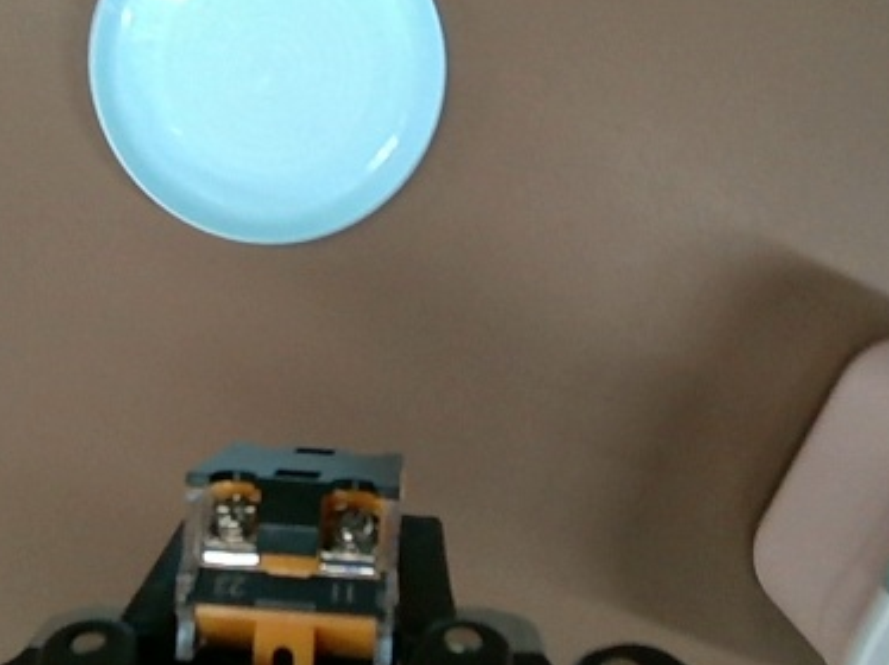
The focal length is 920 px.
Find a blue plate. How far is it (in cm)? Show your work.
Position in the image: (267, 39)
Edge pixels: (91, 64), (443, 64)
Apparent size = 443 - 91 = 352 px
True size ≈ 18.5 cm
Depth = focal length × true size / apparent size = 920 × 18.5 / 352 = 48.4 cm
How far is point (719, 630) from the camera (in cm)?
61.4
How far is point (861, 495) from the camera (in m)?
0.51
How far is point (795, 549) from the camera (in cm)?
55.1
